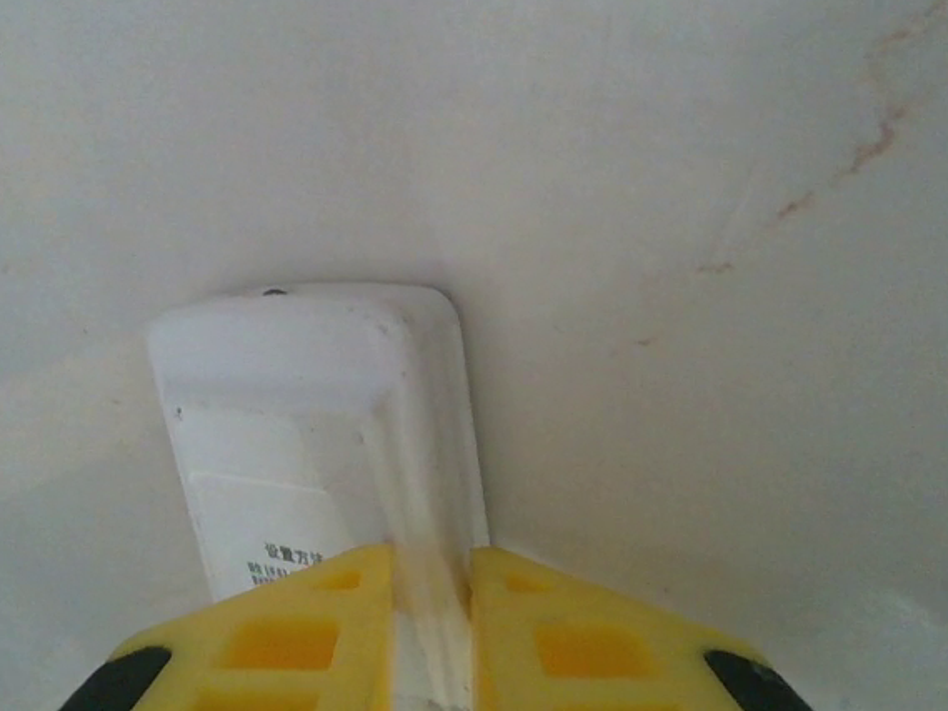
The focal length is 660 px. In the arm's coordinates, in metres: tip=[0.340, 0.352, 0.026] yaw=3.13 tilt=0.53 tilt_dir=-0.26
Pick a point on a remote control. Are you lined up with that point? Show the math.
Remote control: at (315, 395)
Going straight down, the gripper lands at: (436, 578)
Gap right in the picture: about -0.014 m
Gap up in the picture: about 0.029 m
Picture right, in the arm's axes = (cos(yaw), sin(yaw)) = (cos(3.13), sin(3.13)) = (-1.000, 0.012)
Picture up, in the arm's axes = (-sin(yaw), cos(yaw)) = (-0.012, -1.000)
Move = gap right * picture right + gap up * picture up = -0.014 * (-1.000, 0.012) + 0.029 * (-0.012, -1.000) = (0.014, -0.029) m
New position = tip + move = (0.340, 0.352) + (0.014, -0.029) = (0.354, 0.323) m
Distance to move = sqrt(0.014^2 + (-0.029)^2) = 0.032 m
Lined up (within 0.02 m)? 0.032 >= 0.02, so no
